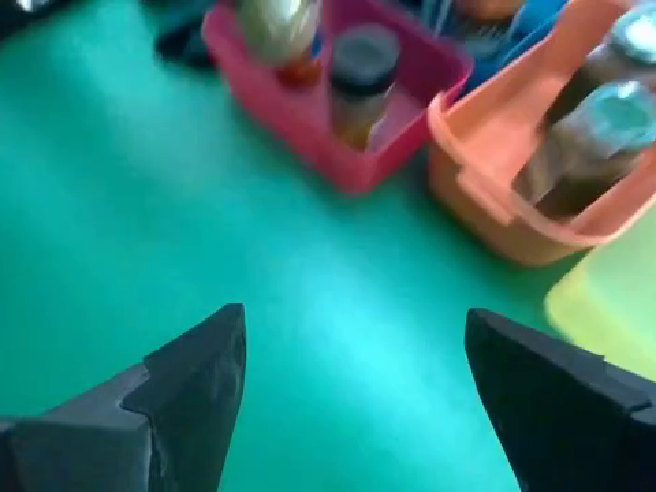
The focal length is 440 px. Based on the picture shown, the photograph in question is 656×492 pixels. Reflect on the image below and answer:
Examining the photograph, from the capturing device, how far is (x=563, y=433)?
0.073m

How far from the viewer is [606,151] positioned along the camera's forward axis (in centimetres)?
26.2

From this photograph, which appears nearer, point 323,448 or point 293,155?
point 323,448

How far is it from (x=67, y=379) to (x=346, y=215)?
232mm

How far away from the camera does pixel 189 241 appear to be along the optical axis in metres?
0.343

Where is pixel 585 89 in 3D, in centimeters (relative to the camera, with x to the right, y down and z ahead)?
(18.6, -11.3, 32.6)

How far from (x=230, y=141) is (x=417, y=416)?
0.261 meters

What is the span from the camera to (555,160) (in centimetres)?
29.8

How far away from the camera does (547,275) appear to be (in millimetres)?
338

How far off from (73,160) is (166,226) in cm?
10.6

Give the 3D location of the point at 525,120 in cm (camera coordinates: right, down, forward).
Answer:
(17.0, -10.8, 38.9)

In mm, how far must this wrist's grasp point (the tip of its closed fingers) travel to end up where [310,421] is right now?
209

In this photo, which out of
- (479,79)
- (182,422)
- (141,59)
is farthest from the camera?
(141,59)

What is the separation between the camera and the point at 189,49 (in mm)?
406

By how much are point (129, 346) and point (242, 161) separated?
169 millimetres

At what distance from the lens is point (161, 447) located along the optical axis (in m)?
0.060

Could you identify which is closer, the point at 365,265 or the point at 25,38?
the point at 365,265

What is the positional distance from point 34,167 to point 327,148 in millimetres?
249

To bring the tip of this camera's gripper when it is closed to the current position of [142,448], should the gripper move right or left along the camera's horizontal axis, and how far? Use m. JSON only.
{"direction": "left", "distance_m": 0.031}

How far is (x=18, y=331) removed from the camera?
1.024ft

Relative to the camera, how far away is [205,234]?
0.346 m

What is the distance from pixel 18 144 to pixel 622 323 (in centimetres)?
50.0

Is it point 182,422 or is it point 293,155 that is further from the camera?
point 293,155

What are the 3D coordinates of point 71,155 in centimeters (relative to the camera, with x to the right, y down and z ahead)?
(-21.8, -7.7, 37.2)

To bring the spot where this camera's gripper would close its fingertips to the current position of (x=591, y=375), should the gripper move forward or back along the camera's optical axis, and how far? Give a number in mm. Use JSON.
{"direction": "back", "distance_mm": 37}

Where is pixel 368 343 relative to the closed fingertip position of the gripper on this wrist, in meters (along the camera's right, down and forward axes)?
(0.020, 0.049, 0.206)

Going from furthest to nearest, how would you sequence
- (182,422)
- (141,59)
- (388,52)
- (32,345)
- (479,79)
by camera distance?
(141,59) → (479,79) → (32,345) → (388,52) → (182,422)
